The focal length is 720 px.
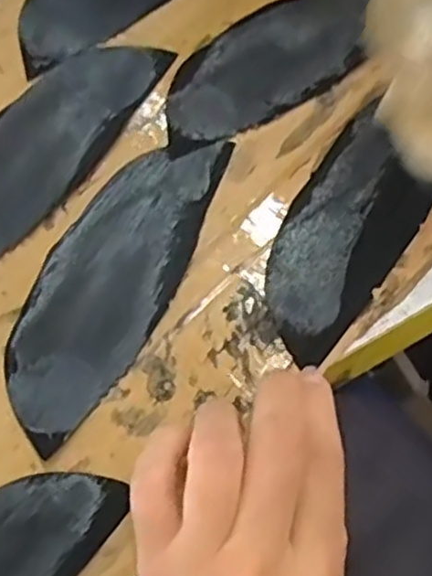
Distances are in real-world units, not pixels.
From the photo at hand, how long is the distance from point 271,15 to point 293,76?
3.4cm

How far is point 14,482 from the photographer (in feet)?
0.834

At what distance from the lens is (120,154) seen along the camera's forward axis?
1.001 ft

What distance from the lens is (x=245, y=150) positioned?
0.303 meters

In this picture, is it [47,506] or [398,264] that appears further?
[398,264]

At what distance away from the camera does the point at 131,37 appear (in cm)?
33.1

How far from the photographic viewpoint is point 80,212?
29.6 cm

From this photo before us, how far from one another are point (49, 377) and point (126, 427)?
3.5cm

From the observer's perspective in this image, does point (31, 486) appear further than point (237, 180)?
No

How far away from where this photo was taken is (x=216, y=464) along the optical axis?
0.211m

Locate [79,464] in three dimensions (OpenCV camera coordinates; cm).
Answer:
(-4.9, 6.4, 25.4)

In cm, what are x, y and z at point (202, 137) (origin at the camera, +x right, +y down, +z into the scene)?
(-0.5, -6.1, 30.6)

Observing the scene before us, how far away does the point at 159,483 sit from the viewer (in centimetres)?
22.1

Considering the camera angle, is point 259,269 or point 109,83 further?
point 109,83

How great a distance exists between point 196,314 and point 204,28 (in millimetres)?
134

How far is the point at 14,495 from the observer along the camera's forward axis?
0.252m

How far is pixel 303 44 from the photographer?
0.319 meters

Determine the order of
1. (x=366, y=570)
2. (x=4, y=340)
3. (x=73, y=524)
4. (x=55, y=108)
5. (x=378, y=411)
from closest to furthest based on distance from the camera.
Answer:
(x=73, y=524) < (x=4, y=340) < (x=55, y=108) < (x=366, y=570) < (x=378, y=411)

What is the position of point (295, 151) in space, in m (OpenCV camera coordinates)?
(0.033, -0.055, 0.302)

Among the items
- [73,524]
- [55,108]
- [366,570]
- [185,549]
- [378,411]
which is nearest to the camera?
[185,549]

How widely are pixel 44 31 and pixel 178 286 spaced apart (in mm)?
138

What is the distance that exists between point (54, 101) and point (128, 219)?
0.219 feet

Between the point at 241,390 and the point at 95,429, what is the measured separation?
0.181ft
